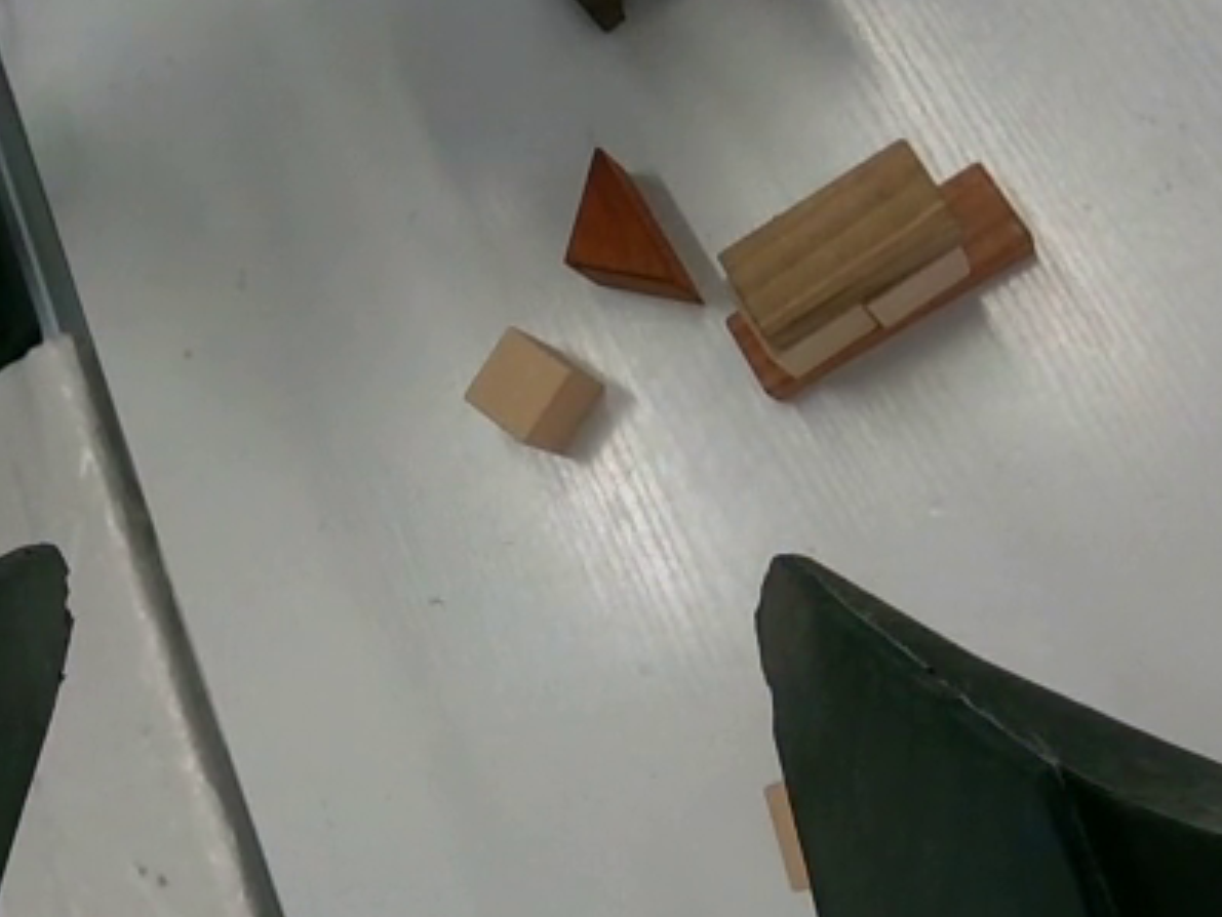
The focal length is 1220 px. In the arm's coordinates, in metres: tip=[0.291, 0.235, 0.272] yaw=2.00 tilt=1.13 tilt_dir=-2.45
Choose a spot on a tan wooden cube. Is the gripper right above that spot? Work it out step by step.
Tan wooden cube: at (527, 389)
Going straight down, the gripper lands at: (842, 628)
Error right in the picture ≈ -0.092 m
Error up in the picture ≈ 0.078 m
Picture right, in the arm's axes = (cos(yaw), sin(yaw)) = (cos(2.00), sin(2.00)) = (-0.416, 0.909)
Picture up, in the arm's axes = (-sin(yaw), cos(yaw)) = (-0.909, -0.416)
Move = error right * picture right + error up * picture up = -0.092 * (-0.416, 0.909) + 0.078 * (-0.909, -0.416) = (-0.033, -0.116) m
Goal = tip + move = (0.291, 0.235) + (-0.033, -0.116) = (0.258, 0.119) m
Length of the move = sqrt((-0.033)^2 + (-0.116)^2) = 0.121 m
Lined up (within 0.02 m)? 0.121 >= 0.02, so no
